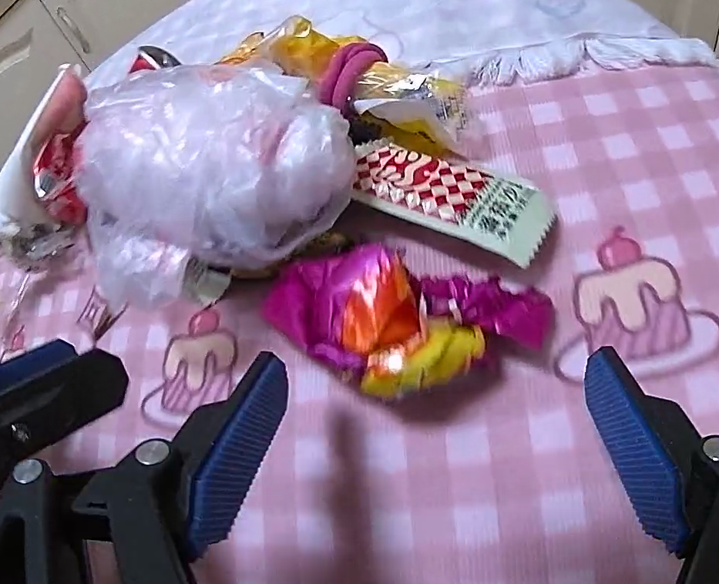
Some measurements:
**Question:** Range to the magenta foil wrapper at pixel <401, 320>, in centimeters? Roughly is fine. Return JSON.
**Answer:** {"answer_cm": 12}

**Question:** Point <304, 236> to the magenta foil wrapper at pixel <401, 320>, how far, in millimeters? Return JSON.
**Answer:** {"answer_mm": 44}

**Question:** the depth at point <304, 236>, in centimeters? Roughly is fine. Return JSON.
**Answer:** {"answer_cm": 14}

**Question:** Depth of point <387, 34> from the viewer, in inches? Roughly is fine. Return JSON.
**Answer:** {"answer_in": 9}

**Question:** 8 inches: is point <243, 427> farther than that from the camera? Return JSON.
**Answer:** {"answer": false}

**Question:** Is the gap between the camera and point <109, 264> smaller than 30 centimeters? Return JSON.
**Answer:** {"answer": true}

